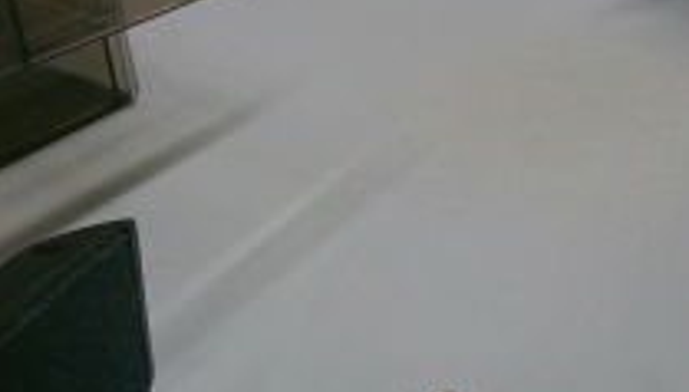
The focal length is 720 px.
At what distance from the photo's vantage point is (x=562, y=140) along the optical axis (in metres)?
0.28

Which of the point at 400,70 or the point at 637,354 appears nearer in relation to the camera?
the point at 637,354

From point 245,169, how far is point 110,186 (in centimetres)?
4.5

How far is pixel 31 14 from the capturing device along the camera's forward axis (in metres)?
0.17

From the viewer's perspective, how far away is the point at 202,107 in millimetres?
296

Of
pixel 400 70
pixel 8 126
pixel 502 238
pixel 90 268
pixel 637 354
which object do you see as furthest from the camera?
pixel 400 70

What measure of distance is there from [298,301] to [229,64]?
0.15 m

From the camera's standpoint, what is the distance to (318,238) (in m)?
0.23

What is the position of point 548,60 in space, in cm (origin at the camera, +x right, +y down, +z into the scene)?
(9.7, -6.4, 33.3)

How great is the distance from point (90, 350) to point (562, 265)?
169 mm

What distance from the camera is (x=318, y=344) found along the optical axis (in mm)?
194

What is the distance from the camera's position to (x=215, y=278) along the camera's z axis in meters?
0.22

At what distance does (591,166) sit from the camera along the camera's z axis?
0.855 ft

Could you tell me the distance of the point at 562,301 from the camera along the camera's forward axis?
205 mm

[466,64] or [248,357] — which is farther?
[466,64]

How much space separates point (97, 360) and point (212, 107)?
226 mm

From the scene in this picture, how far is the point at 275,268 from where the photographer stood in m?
0.22

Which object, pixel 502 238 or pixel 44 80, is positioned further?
pixel 44 80

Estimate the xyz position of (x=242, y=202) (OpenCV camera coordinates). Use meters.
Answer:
(-0.033, 0.002, 0.245)

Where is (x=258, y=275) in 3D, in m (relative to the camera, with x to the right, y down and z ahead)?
(-0.025, 0.024, 0.216)

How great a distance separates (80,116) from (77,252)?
21.5 cm

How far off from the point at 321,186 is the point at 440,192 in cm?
4.1

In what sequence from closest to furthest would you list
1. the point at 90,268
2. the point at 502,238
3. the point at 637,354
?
the point at 90,268 < the point at 637,354 < the point at 502,238
